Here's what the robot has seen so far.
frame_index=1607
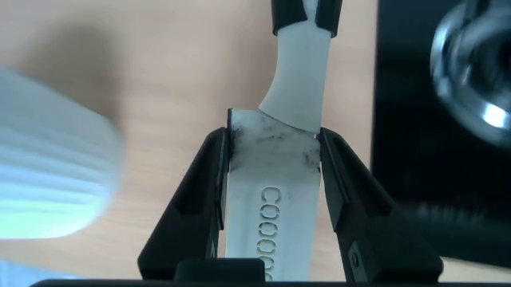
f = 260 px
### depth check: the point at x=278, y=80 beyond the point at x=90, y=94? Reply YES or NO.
NO.

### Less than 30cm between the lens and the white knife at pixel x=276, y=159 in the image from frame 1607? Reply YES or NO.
YES.

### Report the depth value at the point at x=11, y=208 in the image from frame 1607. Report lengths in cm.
21.0cm.

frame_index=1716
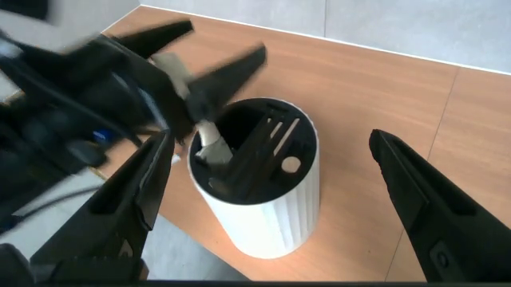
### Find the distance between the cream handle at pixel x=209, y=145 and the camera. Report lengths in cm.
30.0cm.

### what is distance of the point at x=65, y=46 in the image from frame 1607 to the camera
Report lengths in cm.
43.4cm.

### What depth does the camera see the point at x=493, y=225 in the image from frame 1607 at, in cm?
30.6cm.

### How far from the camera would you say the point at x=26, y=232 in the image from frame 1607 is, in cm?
24.6cm.

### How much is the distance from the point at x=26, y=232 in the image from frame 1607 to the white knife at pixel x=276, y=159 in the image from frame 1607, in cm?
26.9cm.

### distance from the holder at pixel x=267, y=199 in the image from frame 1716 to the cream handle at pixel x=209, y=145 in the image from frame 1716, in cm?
9.4cm.

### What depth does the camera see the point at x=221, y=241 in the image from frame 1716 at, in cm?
42.8cm.

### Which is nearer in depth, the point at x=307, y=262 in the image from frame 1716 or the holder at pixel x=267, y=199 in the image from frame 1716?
The holder at pixel x=267, y=199 in the image from frame 1716.

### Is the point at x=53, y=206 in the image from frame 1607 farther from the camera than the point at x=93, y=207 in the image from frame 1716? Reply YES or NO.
YES.

